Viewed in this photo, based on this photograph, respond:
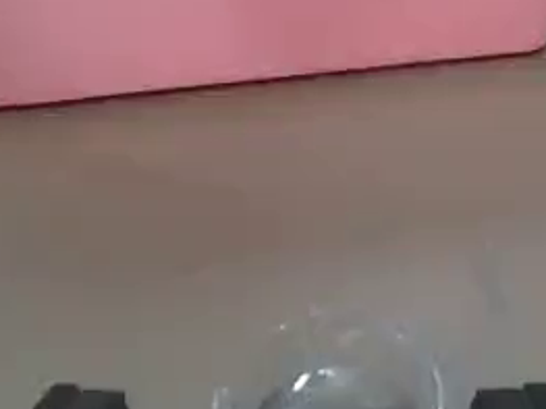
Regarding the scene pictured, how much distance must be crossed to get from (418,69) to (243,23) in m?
0.074

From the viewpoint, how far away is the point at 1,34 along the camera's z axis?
0.315 metres

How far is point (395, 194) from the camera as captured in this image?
0.855 feet

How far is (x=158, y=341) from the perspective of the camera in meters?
0.221

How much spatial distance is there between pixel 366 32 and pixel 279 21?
0.115ft

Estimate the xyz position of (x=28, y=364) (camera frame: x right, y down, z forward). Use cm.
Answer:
(-6.4, 4.2, 22.1)

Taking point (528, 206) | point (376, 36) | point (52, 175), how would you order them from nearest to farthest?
point (528, 206), point (52, 175), point (376, 36)

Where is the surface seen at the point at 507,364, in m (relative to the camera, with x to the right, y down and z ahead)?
(0.058, 0.040, 0.198)

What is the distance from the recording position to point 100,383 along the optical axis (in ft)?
0.695

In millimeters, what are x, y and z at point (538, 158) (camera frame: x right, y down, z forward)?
(90, -15, 266)

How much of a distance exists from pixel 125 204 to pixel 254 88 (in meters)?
0.085

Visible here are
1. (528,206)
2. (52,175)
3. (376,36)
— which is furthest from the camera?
(376,36)

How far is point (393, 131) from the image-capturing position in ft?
0.957

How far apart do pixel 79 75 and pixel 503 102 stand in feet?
0.550

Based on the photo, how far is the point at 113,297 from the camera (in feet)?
0.781

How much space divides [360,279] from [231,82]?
13.1 centimetres

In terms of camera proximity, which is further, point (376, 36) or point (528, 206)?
point (376, 36)

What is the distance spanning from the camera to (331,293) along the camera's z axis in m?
0.227

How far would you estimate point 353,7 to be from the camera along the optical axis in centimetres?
30.9

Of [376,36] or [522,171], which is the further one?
[376,36]

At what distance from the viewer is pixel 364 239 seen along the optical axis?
244 millimetres

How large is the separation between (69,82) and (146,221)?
0.306 ft
